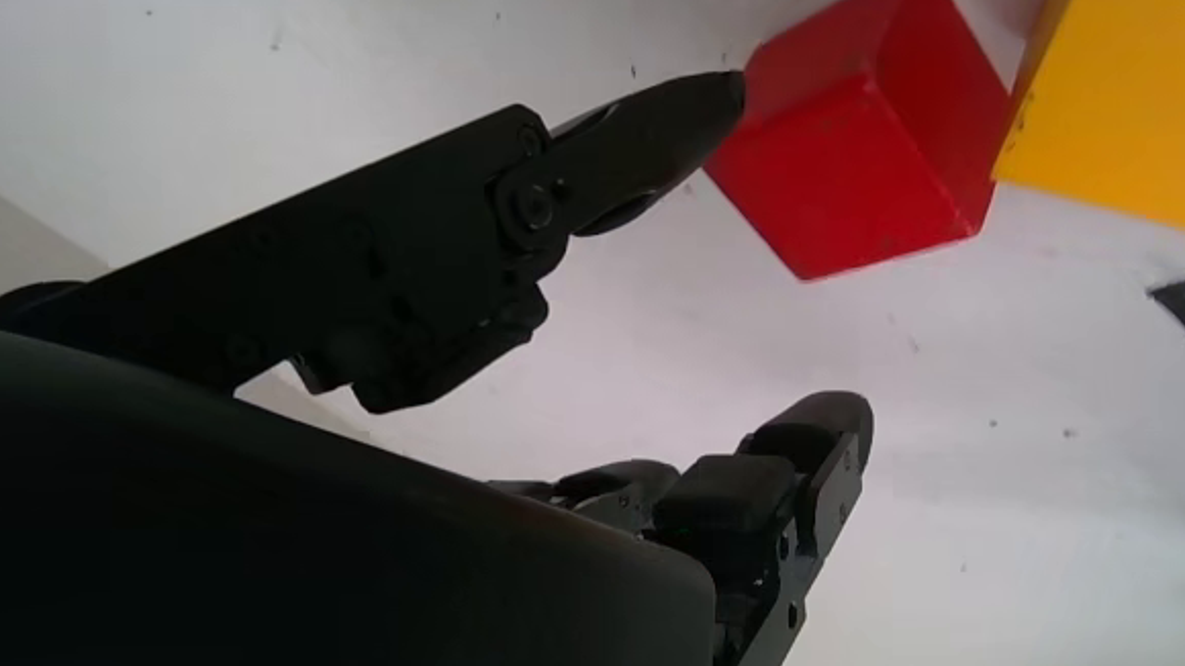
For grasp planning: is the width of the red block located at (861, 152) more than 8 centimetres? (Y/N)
N

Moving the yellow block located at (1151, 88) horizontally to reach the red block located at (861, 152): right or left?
Left

